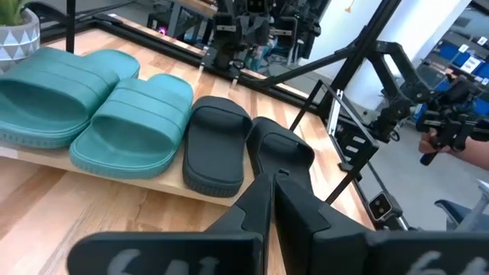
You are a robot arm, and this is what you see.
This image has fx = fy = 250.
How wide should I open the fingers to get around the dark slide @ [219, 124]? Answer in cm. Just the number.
8
